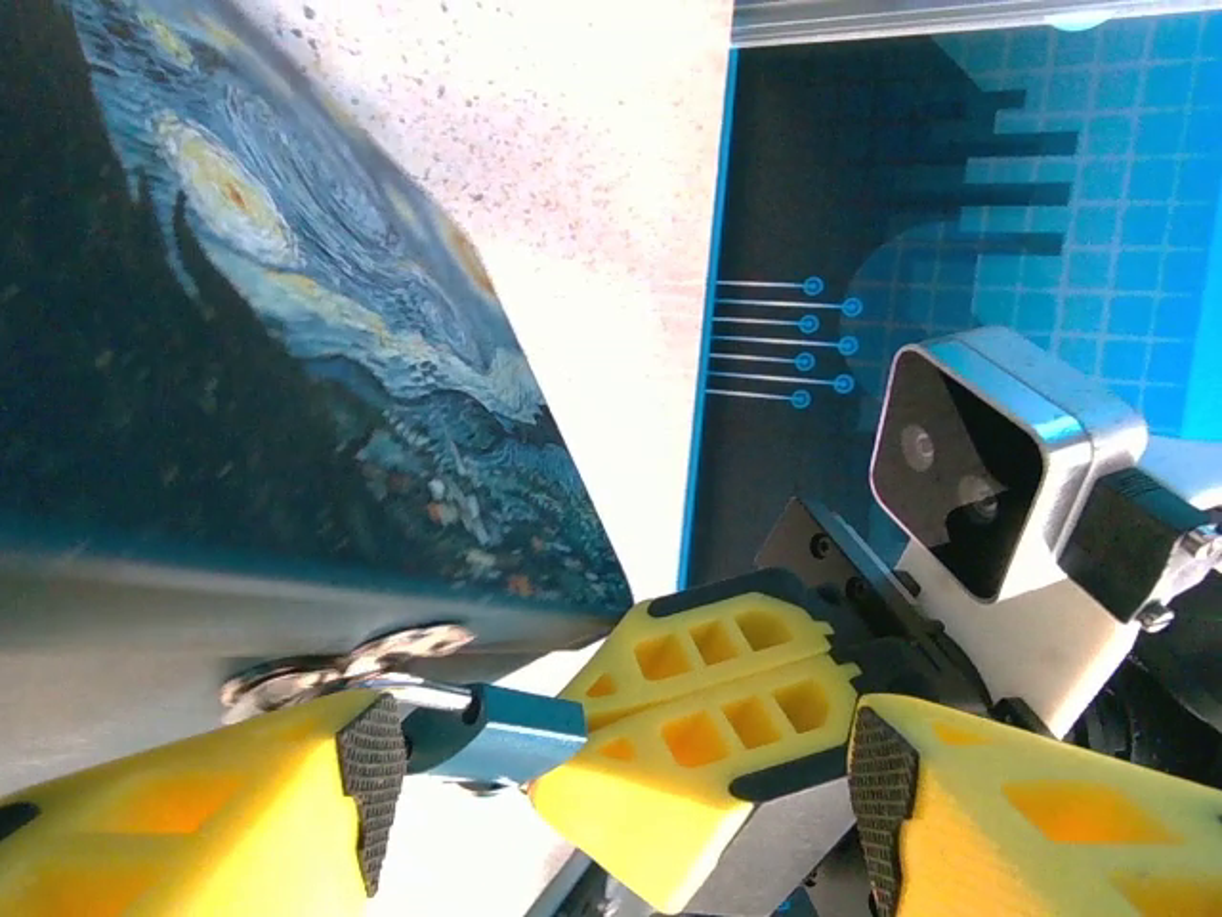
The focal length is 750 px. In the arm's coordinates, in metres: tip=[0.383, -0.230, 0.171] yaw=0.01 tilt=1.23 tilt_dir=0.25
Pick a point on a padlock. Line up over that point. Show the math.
Padlock: pixel (501, 738)
Going straight down, the gripper lands: left of the picture
Error right in the picture ≈ 0.020 m
Error up in the picture ≈ -0.021 m
Picture right, in the arm's axes = (cos(yaw), sin(yaw)) = (cos(0.01), sin(0.01)) = (1.000, 0.010)
Picture up, in the arm's axes = (-sin(yaw), cos(yaw)) = (-0.010, 1.000)
Move = error right * picture right + error up * picture up = 0.020 * (1.000, 0.010) + (-0.021) * (-0.010, 1.000) = (0.020, -0.021) m
Goal = tip + move = (0.383, -0.230) + (0.020, -0.021) = (0.403, -0.251) m
Distance to move = sqrt(0.020^2 + (-0.021)^2) = 0.029 m
Lined up before the move (within 0.02 m)? 0.029 >= 0.02, so no
